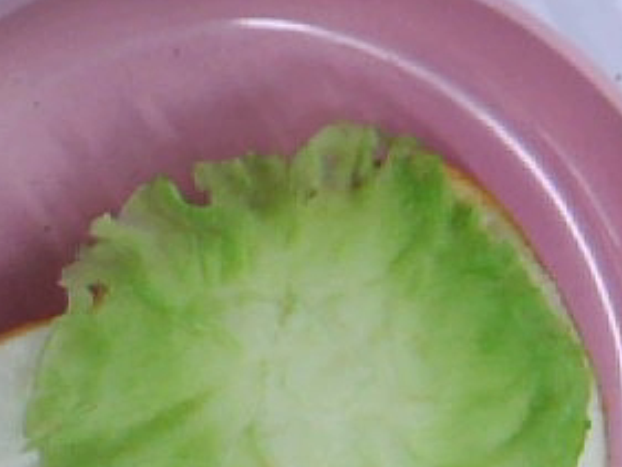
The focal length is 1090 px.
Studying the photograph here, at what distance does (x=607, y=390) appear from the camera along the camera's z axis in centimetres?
21.1

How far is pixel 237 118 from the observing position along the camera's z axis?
193mm

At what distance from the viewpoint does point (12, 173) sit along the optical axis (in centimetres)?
18.7

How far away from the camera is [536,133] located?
0.201 meters

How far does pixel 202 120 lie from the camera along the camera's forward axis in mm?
192

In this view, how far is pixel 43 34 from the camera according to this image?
7.03 inches

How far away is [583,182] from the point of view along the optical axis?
20.3 centimetres

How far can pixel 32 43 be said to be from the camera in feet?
0.586
